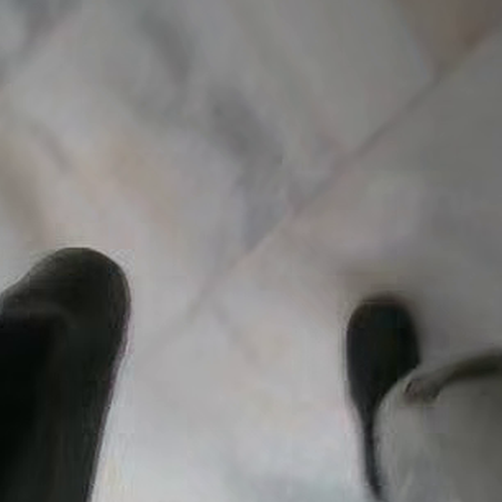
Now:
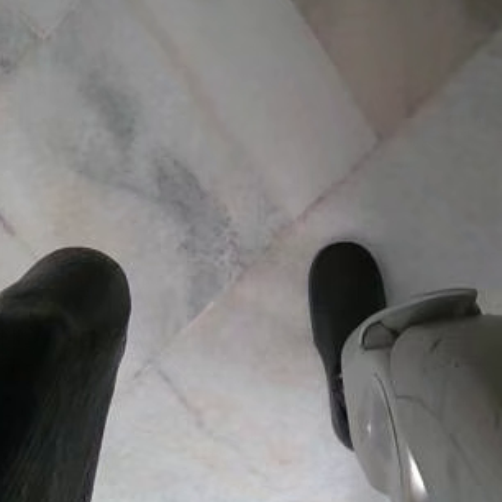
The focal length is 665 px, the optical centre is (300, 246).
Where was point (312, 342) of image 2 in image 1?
[367, 280]
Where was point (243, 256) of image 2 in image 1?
[298, 193]
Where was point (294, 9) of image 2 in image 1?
out of view
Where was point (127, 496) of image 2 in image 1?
[181, 431]
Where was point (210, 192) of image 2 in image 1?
[266, 128]
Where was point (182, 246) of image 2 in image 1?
[237, 184]
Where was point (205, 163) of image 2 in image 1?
[261, 98]
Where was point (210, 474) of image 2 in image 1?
[263, 411]
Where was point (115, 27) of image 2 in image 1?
out of view
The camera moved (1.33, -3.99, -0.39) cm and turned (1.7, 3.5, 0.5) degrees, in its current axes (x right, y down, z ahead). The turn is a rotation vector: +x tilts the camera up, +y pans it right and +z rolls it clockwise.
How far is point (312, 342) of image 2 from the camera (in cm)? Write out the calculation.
Match in image 1: (367, 280)
Lens distortion: small
Without the rotation = (367, 280) rotated by (-1.7, -3.5, -0.5) degrees = (327, 299)
Parallax in y = 299 − 342 = -43 px
Pixels from centre = 299 − 246 = 53 px
Depth = (focal length × move down − pixels from centre × move ahead) / parallax = (665 × (-3.99) − 53 × (-0.39)) / (-43) = (-2653.35 − (-20.67)) / (-43) = -2632.68 / (-43) = 61.2 cm
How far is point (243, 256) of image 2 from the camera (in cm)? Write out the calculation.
Match in image 1: (298, 193)
Lens distortion: small
Without the rotation = (298, 193) rotated by (-1.7, -3.5, -0.5) degrees = (257, 213)
Parallax in y = 213 − 256 = -43 px
Pixels from centre = 213 − 246 = -33 px
Depth = (focal length × move down − pixels from centre × move ahead) / parallax = (665 × (-3.99) − (-33) × (-0.39)) / (-43) = (-2653.35 − 12.87) / (-43) = -2666.22 / (-43) = 62.0 cm
